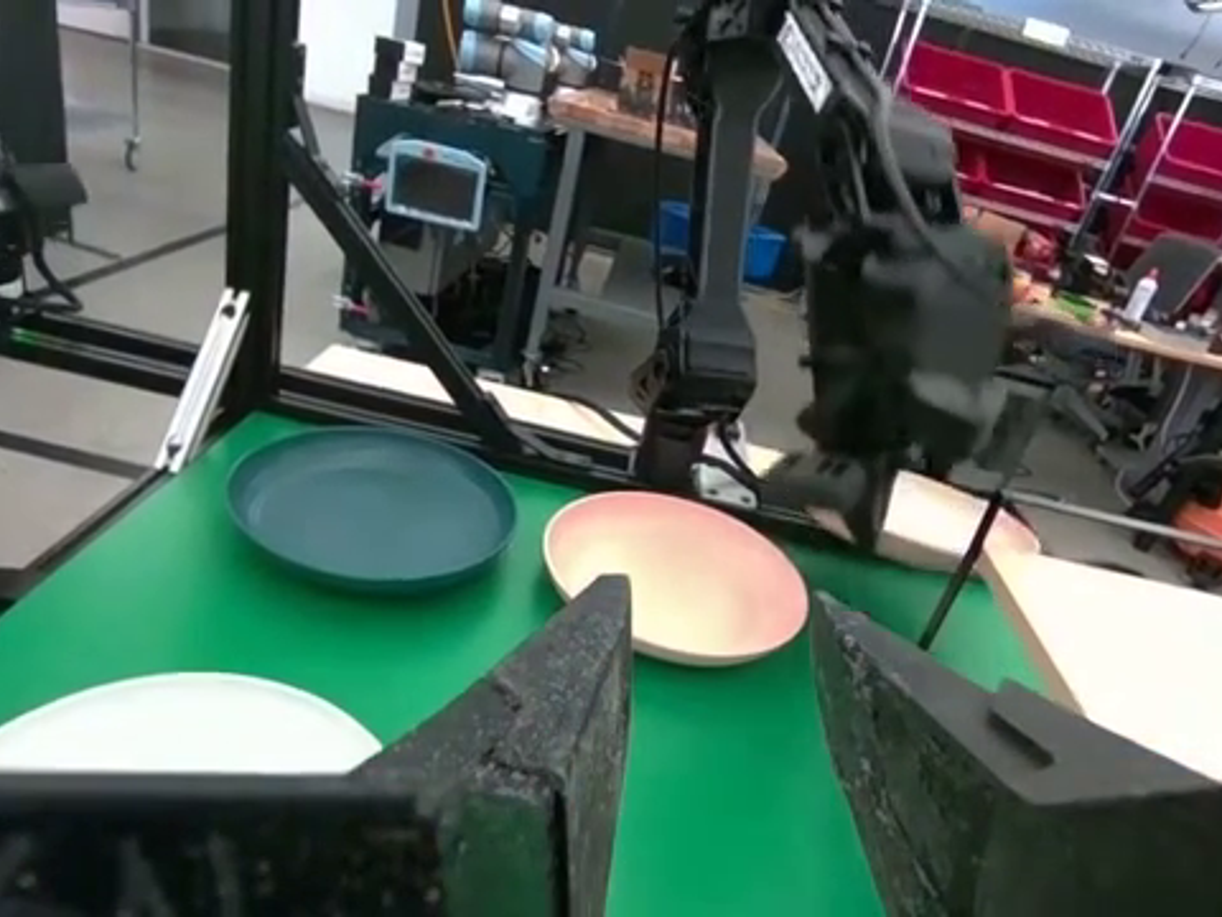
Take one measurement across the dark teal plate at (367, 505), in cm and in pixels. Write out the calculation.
Actual span ≈ 18.7 cm
Edge pixels: (232, 510), (515, 510)
Apparent span = 515 - 232 = 283 px
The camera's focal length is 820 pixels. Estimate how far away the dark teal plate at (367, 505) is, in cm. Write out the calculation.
Distance = focal length * actual span / apparent span = 820 * 18.7 / 283 = 54.2 cm
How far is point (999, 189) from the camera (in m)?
3.590
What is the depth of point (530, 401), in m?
0.817
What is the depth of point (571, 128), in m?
2.425
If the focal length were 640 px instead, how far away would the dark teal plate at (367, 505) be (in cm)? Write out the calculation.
Distance = focal length * actual span / apparent span = 640 * 18.7 / 283 = 42.3 cm
